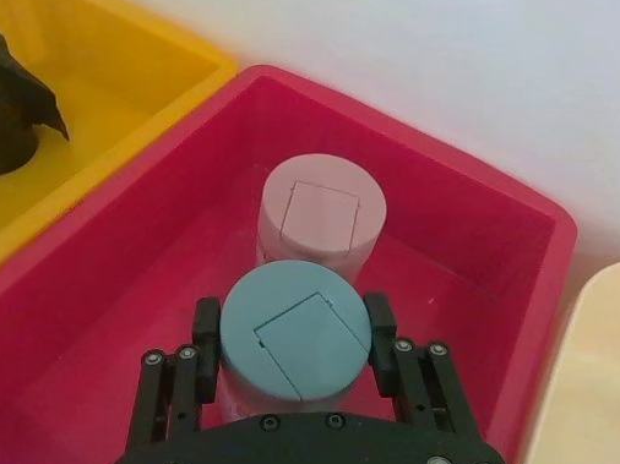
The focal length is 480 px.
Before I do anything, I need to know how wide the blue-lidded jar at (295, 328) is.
5.1cm
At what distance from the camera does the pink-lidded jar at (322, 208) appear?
18.6cm
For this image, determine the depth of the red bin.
23.7cm
